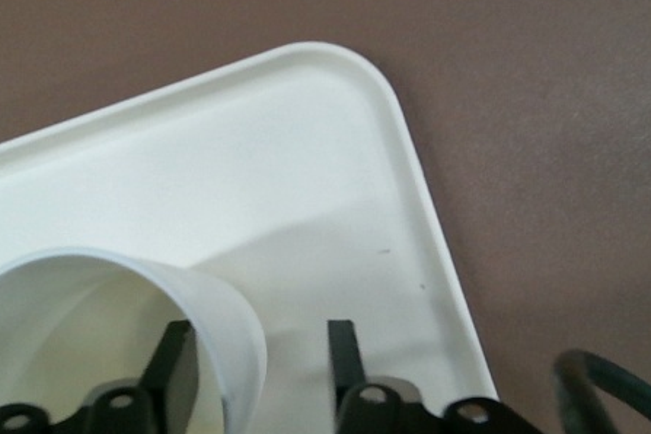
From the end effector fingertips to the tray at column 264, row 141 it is 7.5 centimetres.
